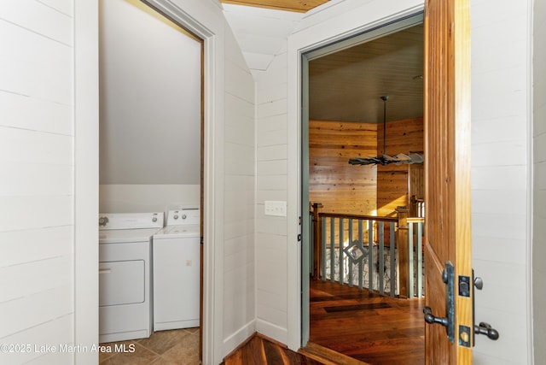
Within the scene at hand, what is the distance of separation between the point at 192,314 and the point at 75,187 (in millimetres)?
1783

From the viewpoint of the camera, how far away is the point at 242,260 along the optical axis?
2.07 meters

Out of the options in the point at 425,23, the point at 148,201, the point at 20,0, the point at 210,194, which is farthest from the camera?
the point at 148,201

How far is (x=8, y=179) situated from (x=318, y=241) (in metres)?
3.33

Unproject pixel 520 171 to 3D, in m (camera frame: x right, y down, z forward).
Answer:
(1.05, -0.05, 1.12)

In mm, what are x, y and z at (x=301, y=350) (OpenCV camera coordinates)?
(211, 1244, 1965)

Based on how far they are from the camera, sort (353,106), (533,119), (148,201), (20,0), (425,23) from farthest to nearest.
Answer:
(353,106)
(148,201)
(425,23)
(533,119)
(20,0)

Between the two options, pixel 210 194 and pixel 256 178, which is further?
pixel 256 178

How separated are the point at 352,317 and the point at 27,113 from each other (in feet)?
9.19

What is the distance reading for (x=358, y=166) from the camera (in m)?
6.02

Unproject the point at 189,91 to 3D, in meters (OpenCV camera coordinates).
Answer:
(-0.74, -0.80, 2.35)

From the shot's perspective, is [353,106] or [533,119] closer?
[533,119]

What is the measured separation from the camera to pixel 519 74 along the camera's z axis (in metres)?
1.12

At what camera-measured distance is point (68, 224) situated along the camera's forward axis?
1.01 meters

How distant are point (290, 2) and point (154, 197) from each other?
7.91 feet

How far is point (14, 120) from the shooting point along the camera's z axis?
0.87m

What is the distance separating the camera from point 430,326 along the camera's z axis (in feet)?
3.86

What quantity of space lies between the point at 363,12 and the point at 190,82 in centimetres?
144

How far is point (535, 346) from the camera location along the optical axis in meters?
1.06

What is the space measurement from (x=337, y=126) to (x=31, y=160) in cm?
560

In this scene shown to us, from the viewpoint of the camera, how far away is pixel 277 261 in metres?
2.09

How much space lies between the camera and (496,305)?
117 centimetres

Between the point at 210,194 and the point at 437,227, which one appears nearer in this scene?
the point at 437,227
